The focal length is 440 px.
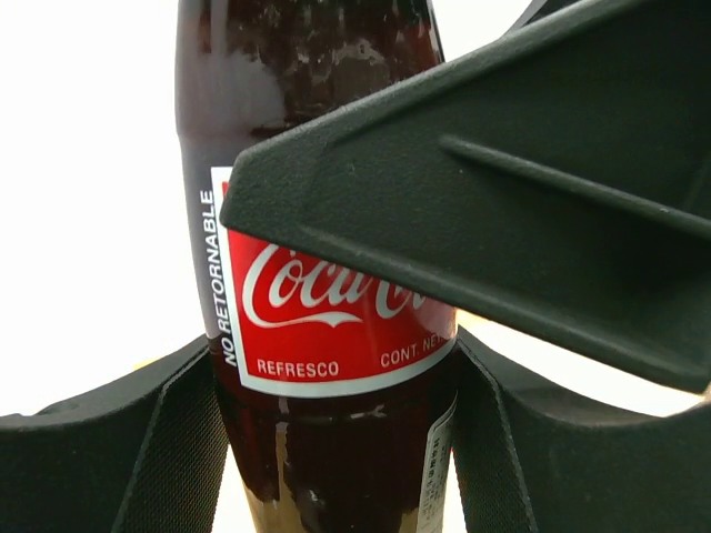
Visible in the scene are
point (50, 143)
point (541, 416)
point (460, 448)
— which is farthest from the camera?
point (50, 143)

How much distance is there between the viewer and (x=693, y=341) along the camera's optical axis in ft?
0.216

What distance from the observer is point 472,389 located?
0.332ft

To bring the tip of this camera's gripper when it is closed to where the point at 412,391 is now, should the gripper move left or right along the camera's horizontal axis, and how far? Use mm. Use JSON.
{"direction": "right", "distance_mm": 18}

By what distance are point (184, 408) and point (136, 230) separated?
0.346 metres

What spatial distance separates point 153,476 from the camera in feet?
0.266

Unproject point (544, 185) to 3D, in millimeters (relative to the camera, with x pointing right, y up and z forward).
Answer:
(29, 13, 67)

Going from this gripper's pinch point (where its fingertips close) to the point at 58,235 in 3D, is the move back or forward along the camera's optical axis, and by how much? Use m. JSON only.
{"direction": "forward", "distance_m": 0.215}

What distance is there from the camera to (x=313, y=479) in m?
0.095

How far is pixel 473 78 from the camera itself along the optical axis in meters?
0.066

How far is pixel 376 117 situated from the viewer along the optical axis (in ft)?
0.221

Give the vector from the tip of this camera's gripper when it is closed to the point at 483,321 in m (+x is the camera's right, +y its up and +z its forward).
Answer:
(0.130, -0.030, 0.280)

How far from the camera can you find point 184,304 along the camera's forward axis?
0.422 metres

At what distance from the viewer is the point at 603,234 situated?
69 mm

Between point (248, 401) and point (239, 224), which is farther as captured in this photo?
point (248, 401)

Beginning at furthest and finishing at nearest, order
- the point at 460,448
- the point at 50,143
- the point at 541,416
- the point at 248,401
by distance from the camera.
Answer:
the point at 50,143, the point at 460,448, the point at 248,401, the point at 541,416

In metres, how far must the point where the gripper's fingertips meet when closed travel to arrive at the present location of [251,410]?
0.060

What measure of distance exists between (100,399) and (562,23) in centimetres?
9.9

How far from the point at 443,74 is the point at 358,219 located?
0.084ft

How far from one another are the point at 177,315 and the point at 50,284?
0.107m

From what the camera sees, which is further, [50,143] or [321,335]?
[50,143]

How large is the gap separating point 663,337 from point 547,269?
21 millimetres

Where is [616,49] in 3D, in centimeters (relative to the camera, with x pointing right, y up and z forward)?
(3.9, 3.4, 6.5)

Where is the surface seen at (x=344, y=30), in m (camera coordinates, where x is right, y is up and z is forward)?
(-0.002, 0.042, 0.074)

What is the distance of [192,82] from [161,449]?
0.230ft

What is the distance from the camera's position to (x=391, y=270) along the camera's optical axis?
2.77 inches

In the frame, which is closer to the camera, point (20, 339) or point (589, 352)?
point (589, 352)
